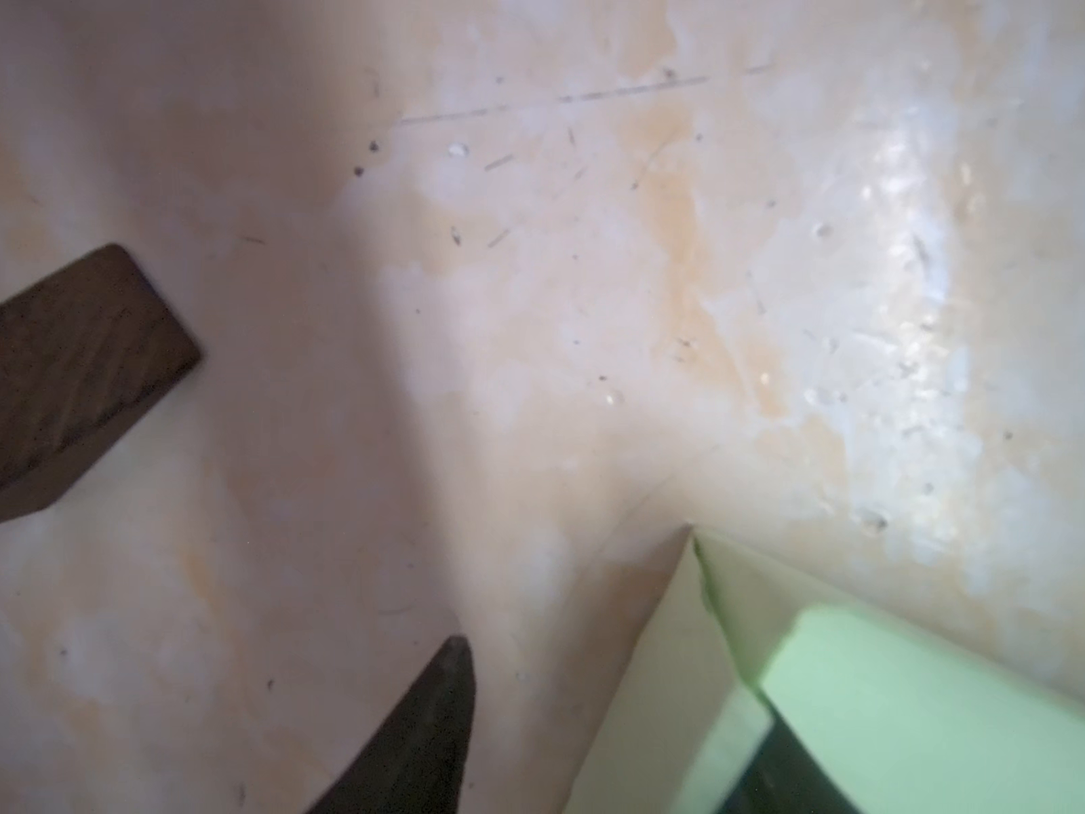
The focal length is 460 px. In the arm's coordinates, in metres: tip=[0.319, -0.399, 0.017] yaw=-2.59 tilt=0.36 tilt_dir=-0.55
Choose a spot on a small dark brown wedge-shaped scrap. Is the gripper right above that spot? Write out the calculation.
Small dark brown wedge-shaped scrap: at (42, 380)
Where the gripper would land: (585, 641)
Gap right in the picture: about -0.110 m
Gap up in the picture: about 0.055 m
Picture right, in the arm's axes = (cos(yaw), sin(yaw)) = (cos(-2.59), sin(-2.59)) = (-0.852, -0.524)
Picture up, in the arm's axes = (-sin(yaw), cos(yaw)) = (0.524, -0.852)
Move = gap right * picture right + gap up * picture up = -0.110 * (-0.852, -0.524) + 0.055 * (0.524, -0.852) = (0.123, 0.011) m
New position = tip + move = (0.319, -0.399) + (0.123, 0.011) = (0.442, -0.388) m
Length of the move = sqrt(0.123^2 + 0.011^2) = 0.123 m
Lined up (within 0.02 m)? 0.123 >= 0.02, so no
